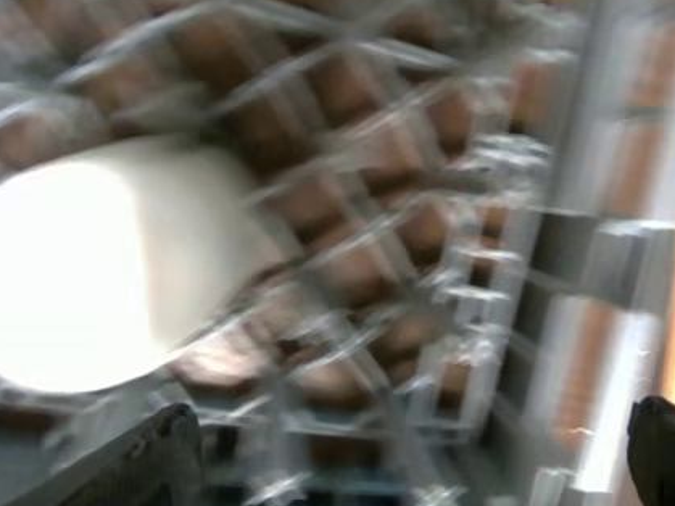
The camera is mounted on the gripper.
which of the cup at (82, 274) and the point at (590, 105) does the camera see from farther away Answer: It would be the point at (590, 105).
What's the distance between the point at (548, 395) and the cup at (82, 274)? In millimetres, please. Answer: About 170 millimetres.
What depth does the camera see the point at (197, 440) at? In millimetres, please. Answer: About 100 millimetres.
